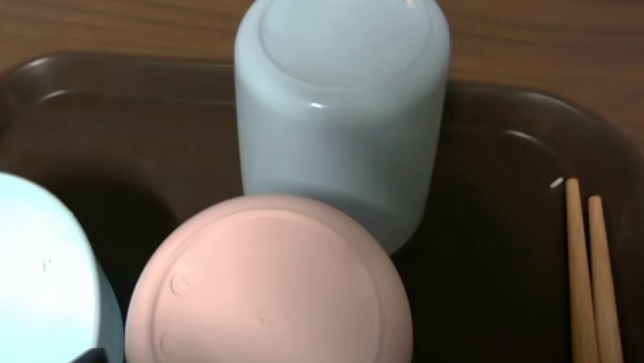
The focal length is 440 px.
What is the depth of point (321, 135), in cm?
11.0
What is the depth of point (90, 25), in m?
0.256
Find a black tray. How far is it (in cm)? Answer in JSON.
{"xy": [110, 125], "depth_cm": 21.7}
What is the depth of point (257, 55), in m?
0.114
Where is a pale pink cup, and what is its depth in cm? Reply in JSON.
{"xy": [268, 333], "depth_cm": 8.1}
